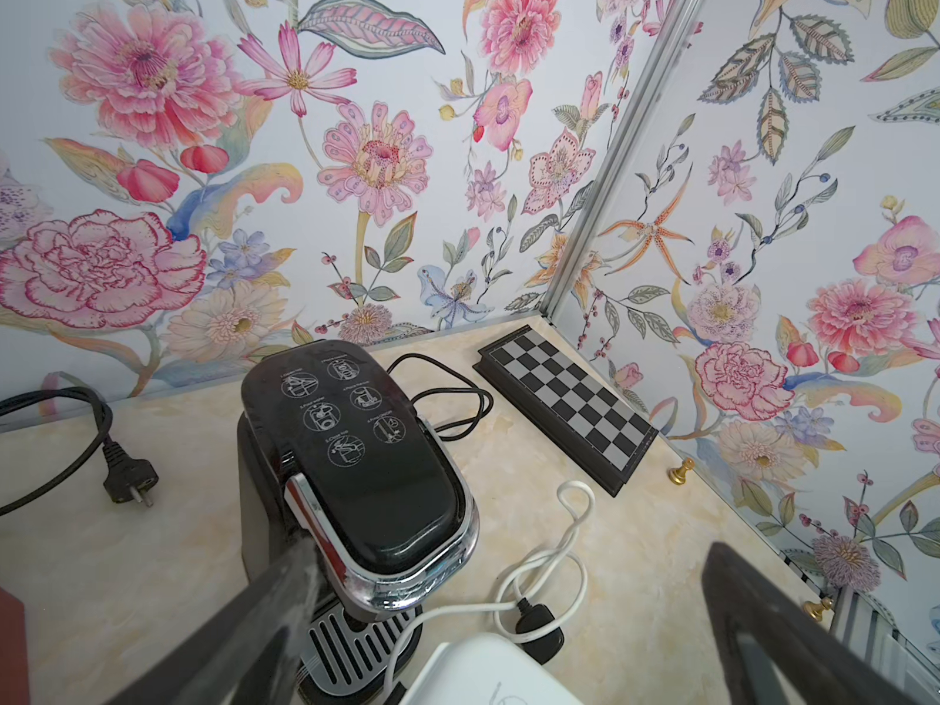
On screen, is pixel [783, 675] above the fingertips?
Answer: No.
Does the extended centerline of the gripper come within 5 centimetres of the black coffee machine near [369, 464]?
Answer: no
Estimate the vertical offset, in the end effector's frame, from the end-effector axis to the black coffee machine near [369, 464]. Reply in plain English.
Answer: The up/down move of the end effector in its own frame that lines it up with the black coffee machine near [369, 464] is 3.5 inches down.
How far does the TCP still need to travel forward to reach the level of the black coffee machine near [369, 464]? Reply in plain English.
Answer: Along the gripper's pointing direction, the black coffee machine near [369, 464] lies ahead of the fingertips by 5.1 inches.
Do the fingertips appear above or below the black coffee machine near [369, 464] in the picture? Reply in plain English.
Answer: The fingertips appear below the black coffee machine near [369, 464] in the picture.
